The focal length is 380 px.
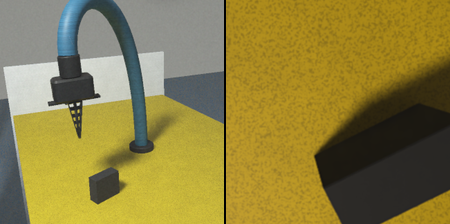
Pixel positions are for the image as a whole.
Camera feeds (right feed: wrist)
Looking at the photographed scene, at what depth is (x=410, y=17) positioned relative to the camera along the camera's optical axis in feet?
0.857

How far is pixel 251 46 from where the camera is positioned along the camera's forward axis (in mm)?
250

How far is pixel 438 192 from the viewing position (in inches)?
7.99

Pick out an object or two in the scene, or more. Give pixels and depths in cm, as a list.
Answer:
- box [398, 166]: 19.8 cm

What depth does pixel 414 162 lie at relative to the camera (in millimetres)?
199

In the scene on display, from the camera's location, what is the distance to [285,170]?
26.4cm

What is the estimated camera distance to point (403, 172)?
0.653 feet

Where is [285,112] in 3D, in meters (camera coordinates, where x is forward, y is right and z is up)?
(0.258, -0.036, 0.000)

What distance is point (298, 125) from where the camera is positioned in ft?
0.856

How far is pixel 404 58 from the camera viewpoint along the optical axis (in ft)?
0.867
